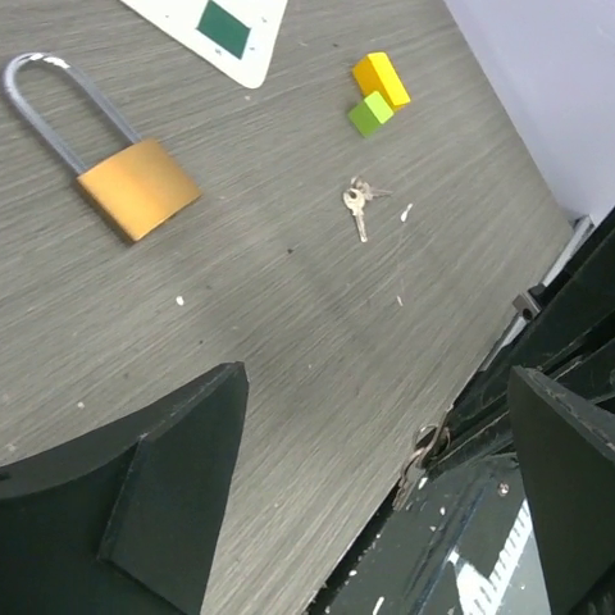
How far back from the lens is the small silver key seen at x=352, y=195? Tell me briefly. Depth: 456 millimeters.
Please report the distance between the lens and the brass padlock seen at x=139, y=185. Tell me briefly. The brass padlock seen at x=139, y=185 sits about 315 millimeters away.
Give an estimate of the overall length of the brass padlock seen at x=139, y=185. Tell me briefly. close to 118 millimeters
